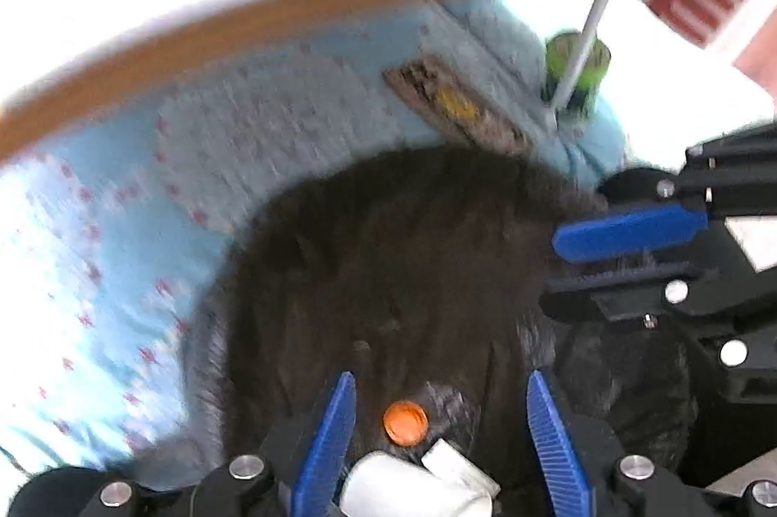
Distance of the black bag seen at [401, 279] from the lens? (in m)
0.283 metres

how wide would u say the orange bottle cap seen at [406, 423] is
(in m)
0.034 metres

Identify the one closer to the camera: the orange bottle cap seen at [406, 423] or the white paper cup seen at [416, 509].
the white paper cup

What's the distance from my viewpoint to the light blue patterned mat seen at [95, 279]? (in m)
0.287 metres

